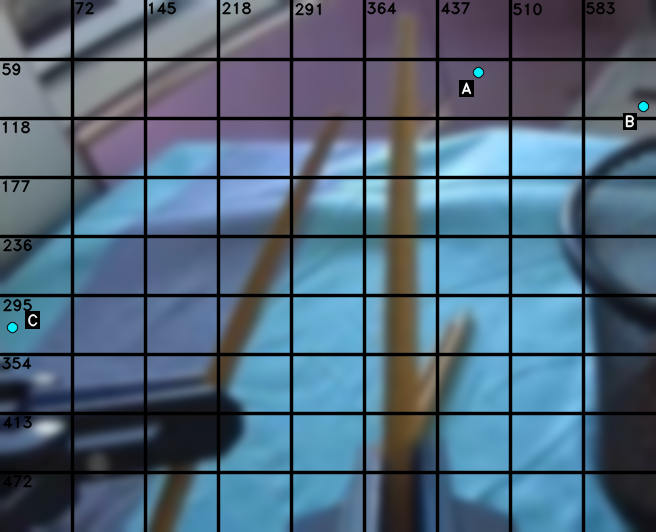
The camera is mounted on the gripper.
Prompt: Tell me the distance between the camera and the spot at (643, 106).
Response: Approximately 178.4 cm

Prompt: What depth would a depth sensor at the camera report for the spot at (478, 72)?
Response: Approximately 128.8 cm

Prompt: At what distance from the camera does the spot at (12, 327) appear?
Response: Approximately 40.8 cm

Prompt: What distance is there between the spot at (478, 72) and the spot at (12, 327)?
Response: Approximately 113.2 cm

